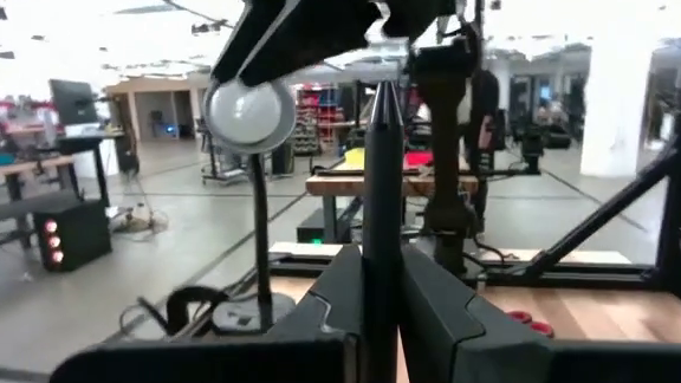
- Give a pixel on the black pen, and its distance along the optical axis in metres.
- (381, 196), 0.09 m
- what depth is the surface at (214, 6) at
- 5.32 m
